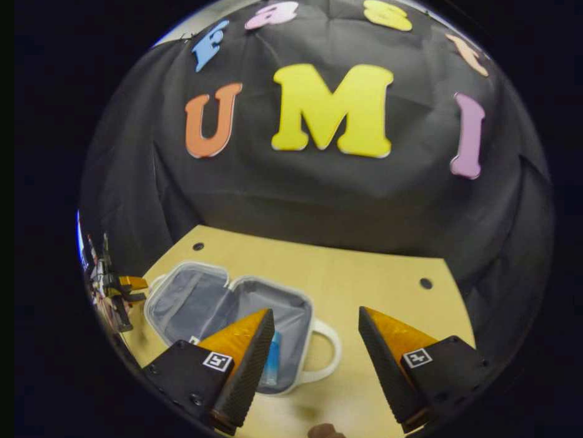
Along the camera's viewing axis, the point at 377,285 is 51 cm out.
Straight-line distance, the point at 227,109 to the point at 399,360: 79 cm.
The straight-line distance between the point at 377,285 and the point at 200,124 is 90 cm.
The distance between the lens and the point at 307,218 is 67 cm.
distance from the point at 307,218 to the point at 183,136 is roughly 66 cm
The point at 200,124 sits 63 cm from the camera.
